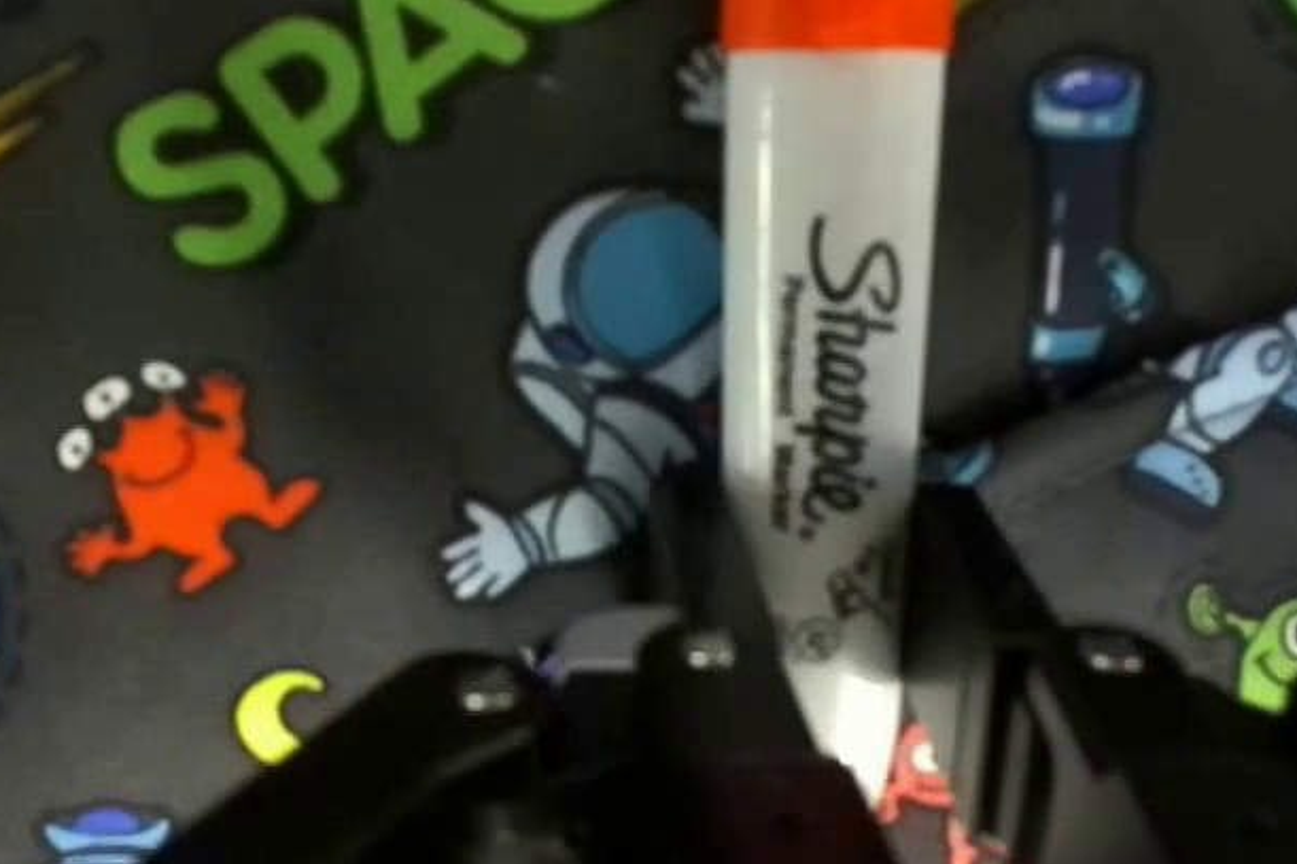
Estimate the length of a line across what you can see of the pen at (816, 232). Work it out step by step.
Physical size ≈ 2.1 cm
Endpoints: (724, 228), (934, 239)
Apparent size = √((934 − 724)² + (239 − 228)²) = 210 px
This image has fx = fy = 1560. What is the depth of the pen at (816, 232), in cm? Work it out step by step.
Depth = focal length × physical size ÷ apparent size = 1560 × 2.1 ÷ 210 = 15.6 cm
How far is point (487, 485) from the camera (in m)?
0.17
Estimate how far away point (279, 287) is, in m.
0.17
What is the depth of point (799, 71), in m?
0.15
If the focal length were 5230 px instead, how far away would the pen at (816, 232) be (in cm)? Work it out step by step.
Depth = focal length × physical size ÷ apparent size = 5230 × 2.1 ÷ 210 = 52.3 cm
